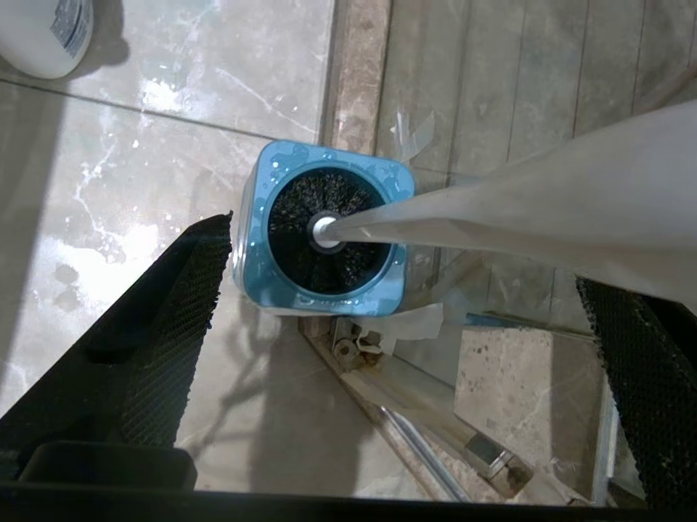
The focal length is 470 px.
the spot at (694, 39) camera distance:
0.595 m
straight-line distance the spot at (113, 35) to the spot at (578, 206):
0.458 m
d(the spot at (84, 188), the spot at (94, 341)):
0.377 m
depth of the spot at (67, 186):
0.399 m
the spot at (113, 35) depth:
0.409 m
